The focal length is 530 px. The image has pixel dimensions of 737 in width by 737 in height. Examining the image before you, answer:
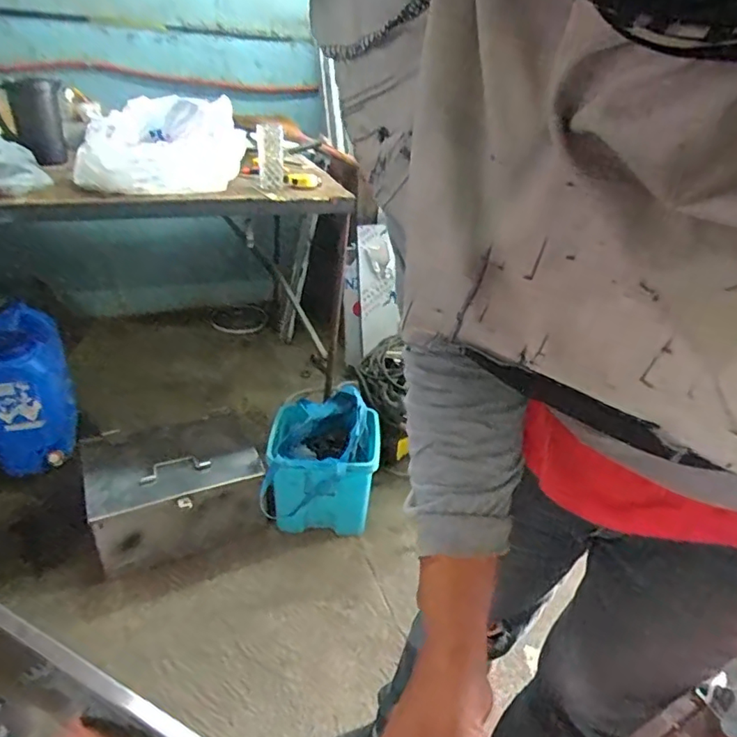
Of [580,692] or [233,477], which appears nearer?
[580,692]

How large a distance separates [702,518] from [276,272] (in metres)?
1.774

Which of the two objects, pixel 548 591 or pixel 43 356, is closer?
pixel 548 591

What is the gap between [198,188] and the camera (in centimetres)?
116.2

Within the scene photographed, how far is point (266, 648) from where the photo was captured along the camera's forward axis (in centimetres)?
117.5

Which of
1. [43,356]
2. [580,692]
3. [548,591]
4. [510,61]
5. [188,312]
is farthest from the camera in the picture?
[188,312]

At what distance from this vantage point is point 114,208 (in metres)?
1.180

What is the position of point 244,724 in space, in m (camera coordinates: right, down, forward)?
(-0.249, 0.718, 1.066)

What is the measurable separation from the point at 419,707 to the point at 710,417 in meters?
0.256

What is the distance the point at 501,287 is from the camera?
247mm

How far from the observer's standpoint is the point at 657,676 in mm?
503

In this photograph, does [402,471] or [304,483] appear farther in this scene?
[402,471]

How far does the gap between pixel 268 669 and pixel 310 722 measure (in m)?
0.139

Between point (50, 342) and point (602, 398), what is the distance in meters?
1.527

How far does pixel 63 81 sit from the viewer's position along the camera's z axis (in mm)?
1388

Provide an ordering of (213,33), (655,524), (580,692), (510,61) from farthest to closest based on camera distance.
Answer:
(213,33) > (580,692) > (655,524) > (510,61)

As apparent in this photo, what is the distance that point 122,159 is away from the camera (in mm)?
1084

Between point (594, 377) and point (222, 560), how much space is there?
1.203 metres

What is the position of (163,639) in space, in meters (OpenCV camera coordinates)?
(-0.440, 0.580, 1.133)

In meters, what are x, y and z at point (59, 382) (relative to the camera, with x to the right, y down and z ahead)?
(-0.872, 0.038, 1.493)

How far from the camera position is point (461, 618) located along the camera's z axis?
369 mm

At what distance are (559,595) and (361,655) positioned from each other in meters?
0.644

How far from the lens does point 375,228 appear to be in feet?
5.556
